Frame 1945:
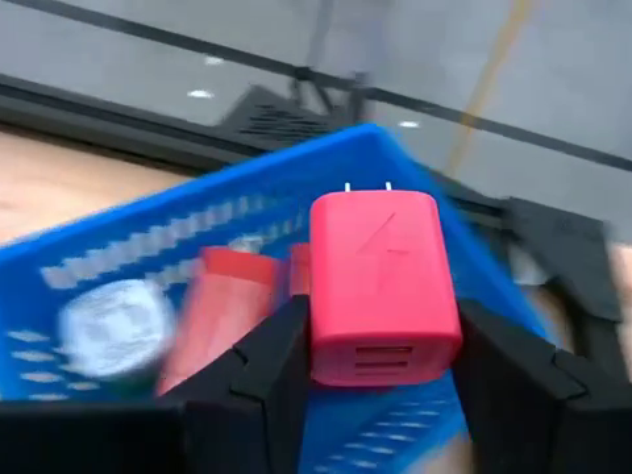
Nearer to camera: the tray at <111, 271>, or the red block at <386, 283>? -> The red block
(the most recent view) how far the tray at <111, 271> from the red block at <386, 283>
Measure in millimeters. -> 99 mm
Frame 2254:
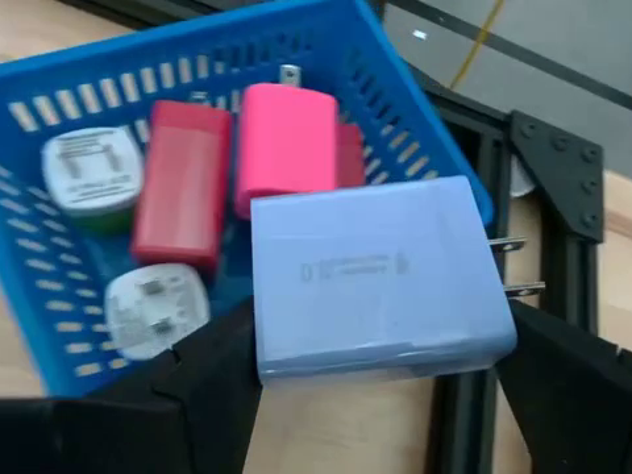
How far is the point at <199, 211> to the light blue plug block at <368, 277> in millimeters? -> 75 mm
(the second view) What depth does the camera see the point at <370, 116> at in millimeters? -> 178 mm
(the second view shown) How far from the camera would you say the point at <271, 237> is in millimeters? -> 92 mm
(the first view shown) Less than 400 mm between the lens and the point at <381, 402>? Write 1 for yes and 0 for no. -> 1
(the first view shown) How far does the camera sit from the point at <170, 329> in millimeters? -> 139 mm
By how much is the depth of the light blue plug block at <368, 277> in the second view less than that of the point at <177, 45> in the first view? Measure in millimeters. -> 1339 mm
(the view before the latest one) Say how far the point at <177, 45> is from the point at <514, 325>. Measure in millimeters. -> 1573 mm
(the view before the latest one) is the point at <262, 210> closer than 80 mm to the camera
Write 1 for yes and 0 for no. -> 0
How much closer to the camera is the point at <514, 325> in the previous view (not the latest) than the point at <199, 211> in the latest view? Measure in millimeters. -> 58 mm
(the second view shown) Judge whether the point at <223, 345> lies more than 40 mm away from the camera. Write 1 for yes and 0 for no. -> 1
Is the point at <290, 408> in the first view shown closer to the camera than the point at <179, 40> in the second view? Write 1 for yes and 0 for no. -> 1
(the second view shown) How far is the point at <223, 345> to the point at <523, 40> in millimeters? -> 1740 mm
